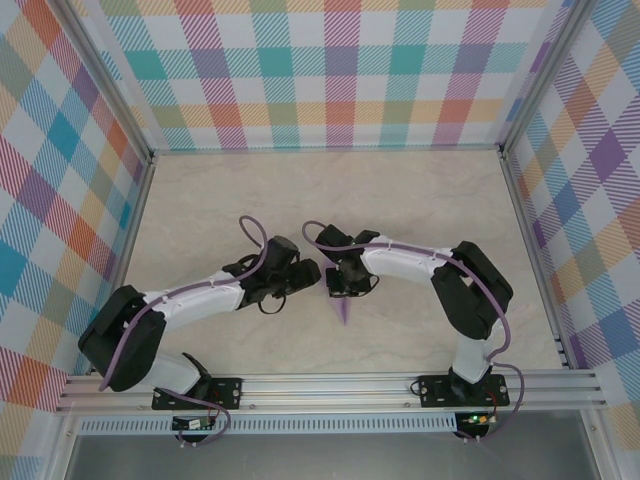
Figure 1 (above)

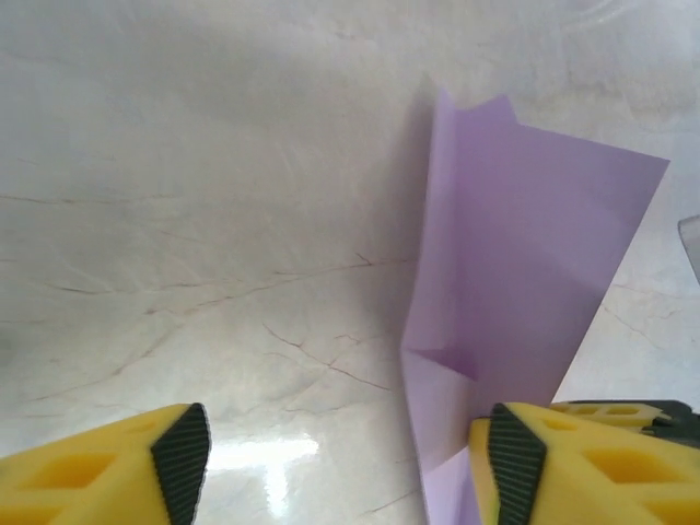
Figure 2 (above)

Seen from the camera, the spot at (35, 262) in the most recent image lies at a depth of 107 millimetres.
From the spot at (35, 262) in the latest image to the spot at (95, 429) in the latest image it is 53 millimetres.
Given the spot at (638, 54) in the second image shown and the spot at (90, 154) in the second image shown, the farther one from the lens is the spot at (638, 54) in the second image shown.
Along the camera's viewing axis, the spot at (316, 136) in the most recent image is 145 millimetres out.
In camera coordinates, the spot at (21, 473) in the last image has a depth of 64 millimetres.
